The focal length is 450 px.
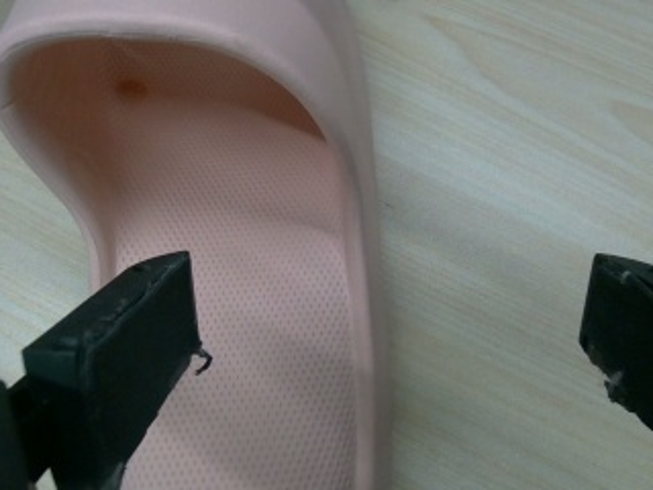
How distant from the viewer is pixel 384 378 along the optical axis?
0.498 feet

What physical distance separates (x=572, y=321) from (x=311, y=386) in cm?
9.8

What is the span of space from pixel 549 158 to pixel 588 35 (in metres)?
0.064

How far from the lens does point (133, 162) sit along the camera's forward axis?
0.156 m

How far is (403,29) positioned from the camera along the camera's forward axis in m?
0.192

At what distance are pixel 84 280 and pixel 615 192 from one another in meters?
0.206

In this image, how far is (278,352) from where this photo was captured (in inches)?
5.49

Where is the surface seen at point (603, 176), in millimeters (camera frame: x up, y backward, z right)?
(27, -171, 111)

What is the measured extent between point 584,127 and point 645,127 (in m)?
0.026

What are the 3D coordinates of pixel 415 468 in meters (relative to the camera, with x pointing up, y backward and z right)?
(-0.075, -0.147, 0.030)

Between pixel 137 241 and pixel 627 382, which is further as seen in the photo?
pixel 137 241

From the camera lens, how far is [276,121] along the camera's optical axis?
0.162 m

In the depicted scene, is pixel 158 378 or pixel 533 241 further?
pixel 533 241

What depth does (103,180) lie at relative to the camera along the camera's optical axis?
5.69 inches

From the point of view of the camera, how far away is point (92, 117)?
14.8 cm

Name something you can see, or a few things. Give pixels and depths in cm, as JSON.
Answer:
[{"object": "footbed", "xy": [256, 307], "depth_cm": 14.3}]

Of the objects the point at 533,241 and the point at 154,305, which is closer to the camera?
the point at 154,305

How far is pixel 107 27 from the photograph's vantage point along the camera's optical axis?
3.74 inches
